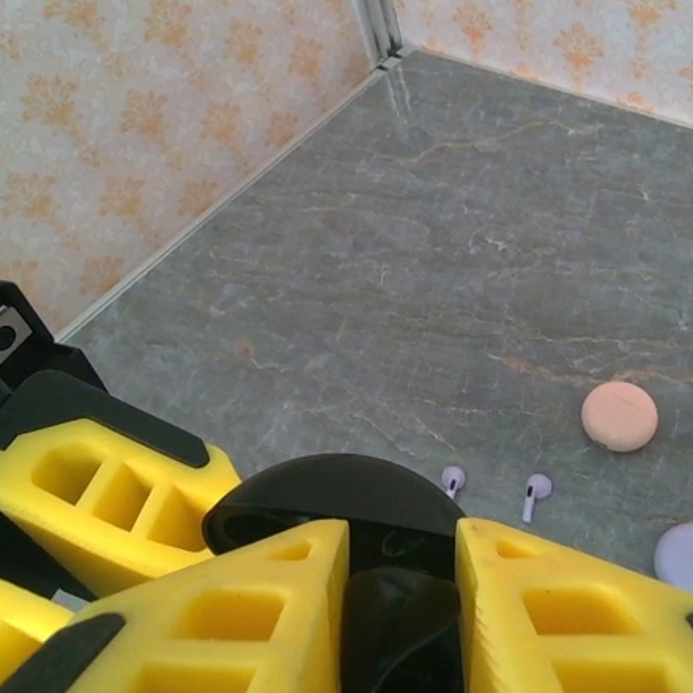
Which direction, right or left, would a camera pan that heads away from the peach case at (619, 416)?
left
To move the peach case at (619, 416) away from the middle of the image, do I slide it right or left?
right
